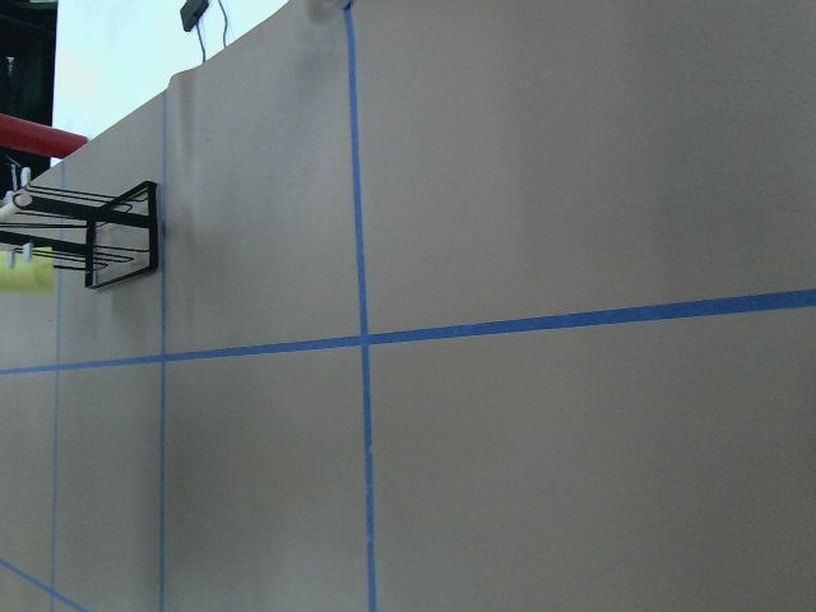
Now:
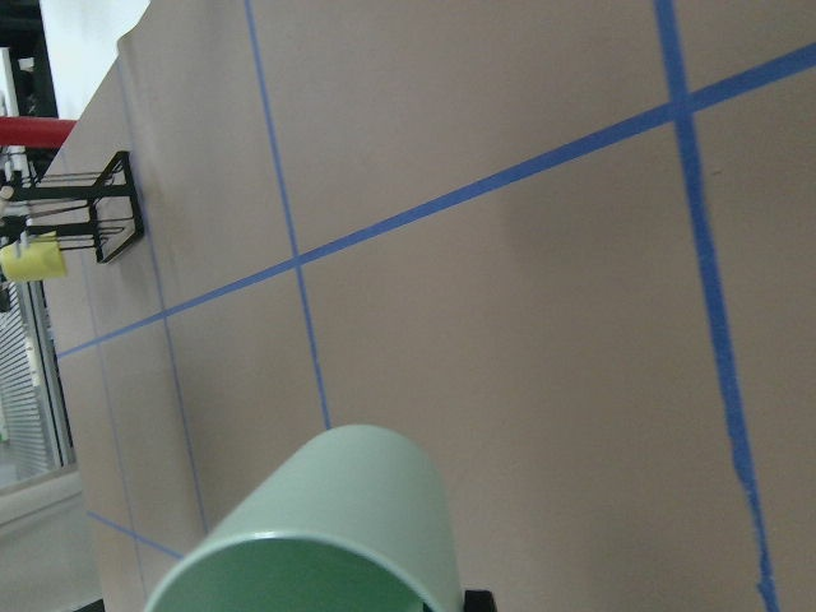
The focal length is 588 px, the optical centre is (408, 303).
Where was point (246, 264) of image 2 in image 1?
[293, 329]
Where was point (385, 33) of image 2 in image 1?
[529, 143]
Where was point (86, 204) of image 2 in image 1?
[84, 225]
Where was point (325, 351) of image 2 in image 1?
[381, 440]
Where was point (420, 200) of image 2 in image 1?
[540, 312]
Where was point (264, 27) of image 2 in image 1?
[374, 102]
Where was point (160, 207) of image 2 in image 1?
[187, 247]
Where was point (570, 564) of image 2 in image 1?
out of view
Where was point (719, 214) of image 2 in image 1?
out of view
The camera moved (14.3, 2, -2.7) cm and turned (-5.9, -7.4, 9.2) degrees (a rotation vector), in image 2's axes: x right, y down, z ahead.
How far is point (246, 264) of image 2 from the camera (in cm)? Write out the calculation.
In image 1: (293, 329)
Lens distortion: small
Corrected for the turn = (293, 329) rotated by (5.9, 7.4, -9.2) degrees = (371, 280)
Parallax in x = 371 − 246 = 125 px
Pixels from centre = 371 − 408 = -37 px
Depth = (focal length × move right − pixels from centre × move ahead) / parallax = (588 × 14.3 − (-37) × (-2.7)) / 125 = (8408.4 − 99.9) / 125 = 8308.5 / 125 = 66.5 cm
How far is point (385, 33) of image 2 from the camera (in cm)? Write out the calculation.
In image 1: (529, 143)
Lens distortion: small
Corrected for the turn = (529, 143) rotated by (5.9, 7.4, -9.2) degrees = (582, 44)
Parallax in x = 582 − 385 = 197 px
Pixels from centre = 582 − 408 = 174 px
Depth = (focal length × move right − pixels from centre × move ahead) / parallax = (588 × 14.3 − 174 × (-2.7)) / 197 = (8408.4 − (-469.8)) / 197 = 8878.2 / 197 = 45.1 cm
